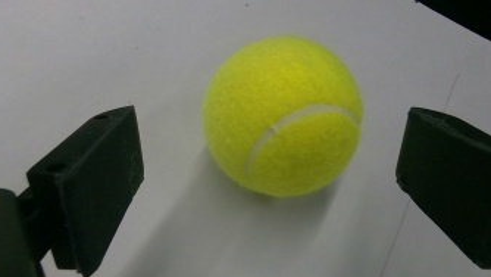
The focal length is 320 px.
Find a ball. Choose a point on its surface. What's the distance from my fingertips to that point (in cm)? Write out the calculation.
Where the fingertips would meet: at (263, 137), depth ≈ 10.8 cm
Ball: at (284, 114), depth ≈ 10.7 cm
Ahead = object depth − fingertip depth = 10.7 − 10.8 = -0.1 cm
Right of the fingertips ≈ 0.7 cm
Down from the fingertips ≈ -0.8 cm
Straight-line distance = √(ahead² + right² + down²) = √((-0.1)² + 0.7² + (-0.8)²) = 1.1 cm
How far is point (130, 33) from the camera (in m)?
0.189
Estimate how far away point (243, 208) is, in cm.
15.0
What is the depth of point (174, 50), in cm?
18.9
